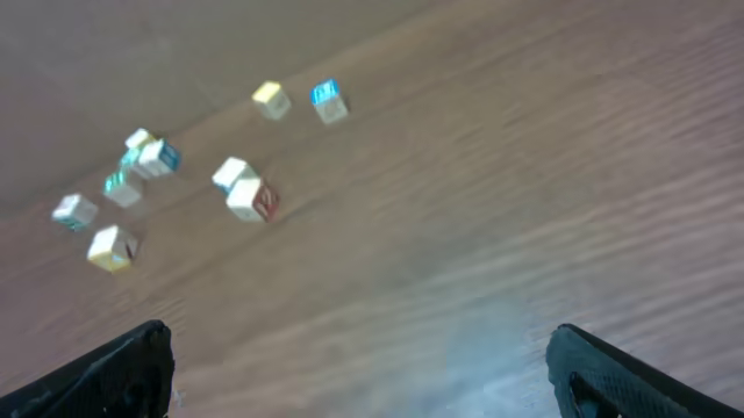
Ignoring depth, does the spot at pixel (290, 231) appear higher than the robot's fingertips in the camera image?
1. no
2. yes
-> 2
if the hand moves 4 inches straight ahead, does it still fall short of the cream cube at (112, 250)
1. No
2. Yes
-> 2
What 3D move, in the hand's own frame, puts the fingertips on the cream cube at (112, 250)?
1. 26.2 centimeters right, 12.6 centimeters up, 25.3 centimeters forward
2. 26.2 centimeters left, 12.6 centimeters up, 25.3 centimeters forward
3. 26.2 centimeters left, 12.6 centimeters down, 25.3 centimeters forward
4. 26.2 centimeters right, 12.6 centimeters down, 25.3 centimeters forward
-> 3
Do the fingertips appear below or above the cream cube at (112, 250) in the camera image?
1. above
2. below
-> 2
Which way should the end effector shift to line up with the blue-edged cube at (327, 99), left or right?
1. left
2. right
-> 1
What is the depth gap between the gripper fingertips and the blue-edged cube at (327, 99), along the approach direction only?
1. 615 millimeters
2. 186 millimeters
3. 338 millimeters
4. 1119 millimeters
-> 3
